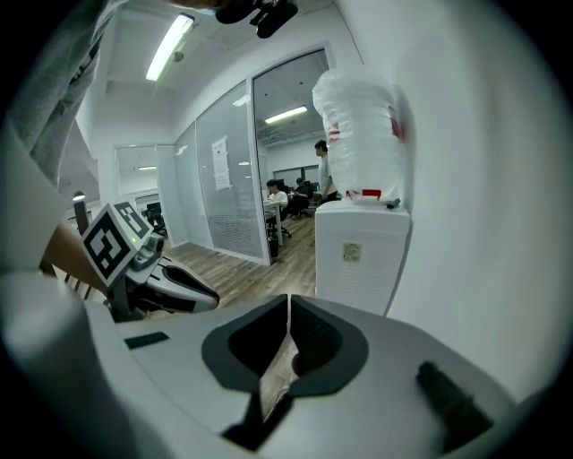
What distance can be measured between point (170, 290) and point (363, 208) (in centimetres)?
44.0

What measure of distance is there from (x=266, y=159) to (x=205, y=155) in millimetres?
3401

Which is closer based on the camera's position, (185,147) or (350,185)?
(350,185)

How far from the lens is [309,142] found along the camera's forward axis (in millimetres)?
3960

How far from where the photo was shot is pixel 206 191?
192.5cm

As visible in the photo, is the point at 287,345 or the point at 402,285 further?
the point at 287,345

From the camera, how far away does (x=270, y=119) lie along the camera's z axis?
2.951 metres

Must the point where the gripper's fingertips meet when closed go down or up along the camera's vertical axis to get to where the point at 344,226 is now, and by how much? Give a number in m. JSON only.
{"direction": "up", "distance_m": 0.058}

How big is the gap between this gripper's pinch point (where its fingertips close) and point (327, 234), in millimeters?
331

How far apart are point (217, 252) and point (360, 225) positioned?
2404 mm

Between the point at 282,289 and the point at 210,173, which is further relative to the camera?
the point at 210,173

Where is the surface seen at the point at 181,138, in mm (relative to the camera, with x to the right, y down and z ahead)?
(-2195, -1813, 2007)

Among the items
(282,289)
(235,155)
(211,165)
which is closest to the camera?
(282,289)

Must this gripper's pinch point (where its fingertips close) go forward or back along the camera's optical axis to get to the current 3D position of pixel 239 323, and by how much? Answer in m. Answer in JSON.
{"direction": "back", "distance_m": 0.047}

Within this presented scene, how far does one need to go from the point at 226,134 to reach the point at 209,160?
0.519m

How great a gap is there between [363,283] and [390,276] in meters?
0.092

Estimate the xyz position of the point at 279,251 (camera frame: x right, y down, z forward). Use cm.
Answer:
(-15.7, 36.3, 208.4)

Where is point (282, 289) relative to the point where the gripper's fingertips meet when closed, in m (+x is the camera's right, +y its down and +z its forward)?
(-0.065, 0.537, 1.139)

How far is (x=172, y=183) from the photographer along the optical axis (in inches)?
96.71

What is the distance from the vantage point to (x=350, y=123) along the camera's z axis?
31.3 cm

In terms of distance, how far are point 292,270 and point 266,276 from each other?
0.311 meters

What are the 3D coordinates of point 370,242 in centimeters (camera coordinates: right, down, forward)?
(23.0, 4.1, 35.4)

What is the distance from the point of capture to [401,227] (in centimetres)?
30.1

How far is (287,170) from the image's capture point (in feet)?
15.236

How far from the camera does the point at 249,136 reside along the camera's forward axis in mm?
1293

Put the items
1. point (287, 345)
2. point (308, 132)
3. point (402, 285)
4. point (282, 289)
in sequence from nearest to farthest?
point (402, 285) → point (287, 345) → point (282, 289) → point (308, 132)

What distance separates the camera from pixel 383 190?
13.21 inches
